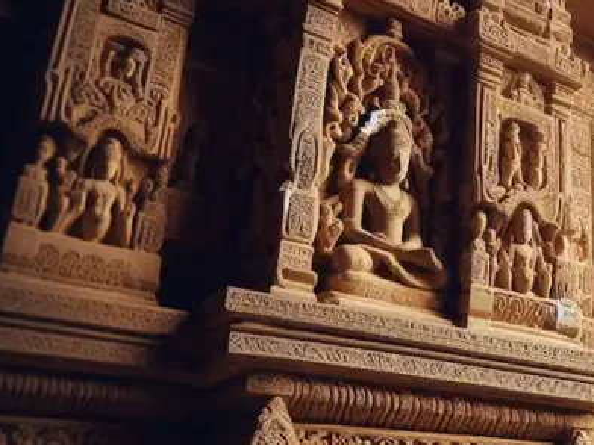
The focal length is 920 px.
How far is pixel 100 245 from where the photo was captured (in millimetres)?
2954

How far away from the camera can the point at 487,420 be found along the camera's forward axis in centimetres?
319

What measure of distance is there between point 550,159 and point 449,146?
46cm

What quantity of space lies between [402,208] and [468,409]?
2.49 feet

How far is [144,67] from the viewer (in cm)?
316

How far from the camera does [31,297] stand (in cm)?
272

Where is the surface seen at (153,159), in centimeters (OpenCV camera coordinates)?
(-45, -21, 311)

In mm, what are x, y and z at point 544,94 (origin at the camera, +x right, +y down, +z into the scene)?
(1067, -551, 3846)

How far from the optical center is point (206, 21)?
11.6ft

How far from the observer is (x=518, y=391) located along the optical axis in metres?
3.17

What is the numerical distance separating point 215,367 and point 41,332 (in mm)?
492

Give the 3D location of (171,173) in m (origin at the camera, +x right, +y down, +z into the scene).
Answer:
(-0.42, -0.18, 3.33)

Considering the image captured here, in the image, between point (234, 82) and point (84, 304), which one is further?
point (234, 82)

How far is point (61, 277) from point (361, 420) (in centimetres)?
101

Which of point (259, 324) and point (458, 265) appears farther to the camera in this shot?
point (458, 265)

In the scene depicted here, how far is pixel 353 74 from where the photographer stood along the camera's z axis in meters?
3.44

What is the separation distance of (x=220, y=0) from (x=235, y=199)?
0.75 m

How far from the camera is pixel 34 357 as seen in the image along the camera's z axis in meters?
2.73

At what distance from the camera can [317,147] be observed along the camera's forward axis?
3.19 meters

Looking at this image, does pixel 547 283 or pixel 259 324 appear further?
pixel 547 283

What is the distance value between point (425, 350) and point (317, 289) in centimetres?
42
